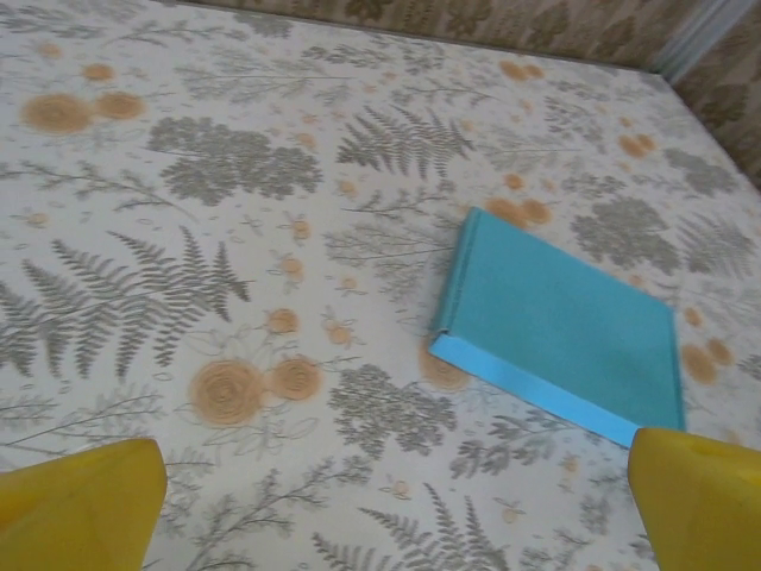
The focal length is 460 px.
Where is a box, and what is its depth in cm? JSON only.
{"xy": [535, 321], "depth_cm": 34.0}
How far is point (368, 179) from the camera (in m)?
0.399
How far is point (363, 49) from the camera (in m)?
0.499
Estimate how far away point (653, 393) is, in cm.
34.4
